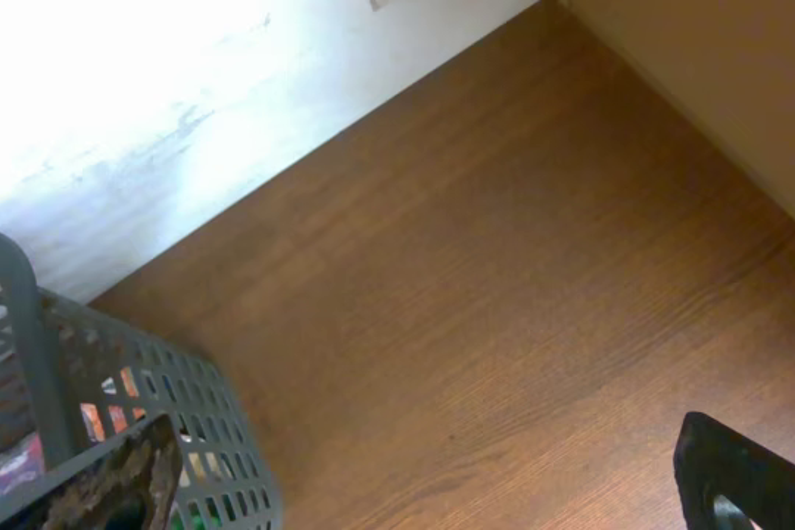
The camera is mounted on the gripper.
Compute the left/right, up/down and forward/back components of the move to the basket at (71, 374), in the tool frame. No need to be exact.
22 centimetres left / 11 centimetres down / 16 centimetres forward
